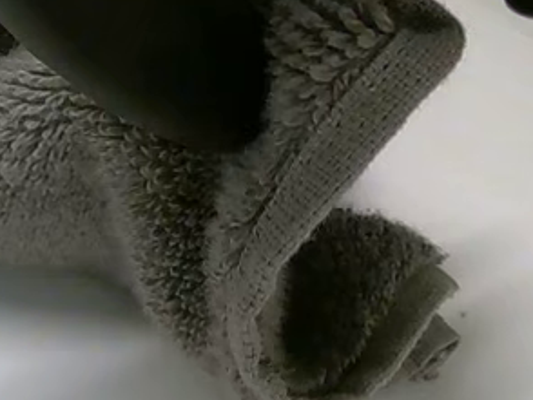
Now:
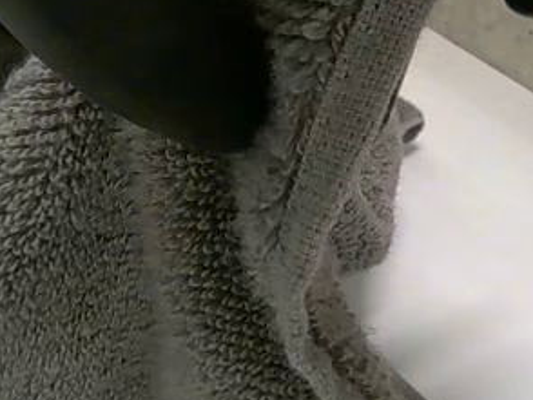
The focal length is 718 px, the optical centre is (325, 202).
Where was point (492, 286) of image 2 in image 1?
[447, 146]
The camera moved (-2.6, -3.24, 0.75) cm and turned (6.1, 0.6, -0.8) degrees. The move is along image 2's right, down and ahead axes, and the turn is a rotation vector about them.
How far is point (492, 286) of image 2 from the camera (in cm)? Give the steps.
In image 1: (447, 146)
Lens distortion: small
Corrected for the turn = (447, 146) rotated by (-6.1, -0.6, 0.8) degrees = (439, 224)
Disparity in y = 224 - 286 = -62 px
Pixels from centre = 224 - 202 = 22 px
Depth = (focal length * move down - pixels from centre * move ahead) / disparity = (718 * (-3.24) - 22 * 0.75) / (-62) = (-2326.32 - 16.5) / (-62) = -2342.82 / (-62) = 37.8 cm
